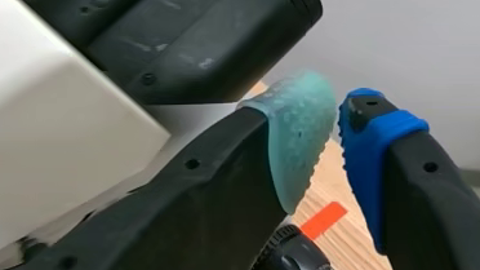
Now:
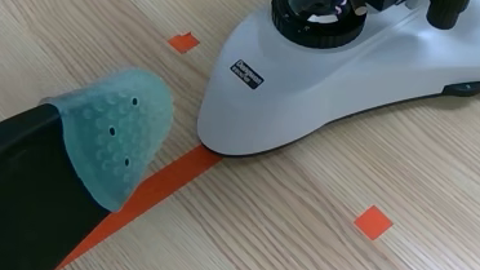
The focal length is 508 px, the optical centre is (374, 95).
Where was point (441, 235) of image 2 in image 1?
out of view
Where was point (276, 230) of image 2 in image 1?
out of view
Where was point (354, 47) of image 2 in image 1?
out of view
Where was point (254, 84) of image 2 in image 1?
out of view
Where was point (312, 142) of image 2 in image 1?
out of view
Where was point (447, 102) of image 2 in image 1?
out of view
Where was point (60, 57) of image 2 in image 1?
out of view
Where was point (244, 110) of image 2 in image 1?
out of view
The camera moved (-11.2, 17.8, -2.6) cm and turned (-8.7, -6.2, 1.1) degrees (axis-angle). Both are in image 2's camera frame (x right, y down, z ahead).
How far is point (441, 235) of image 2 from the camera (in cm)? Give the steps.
Match in image 1: out of view, so can't triangulate
Depth by eye ~ 34.2 cm
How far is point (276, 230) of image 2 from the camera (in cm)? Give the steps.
Match in image 1: out of view, so can't triangulate
Depth by eye ~ 32.4 cm
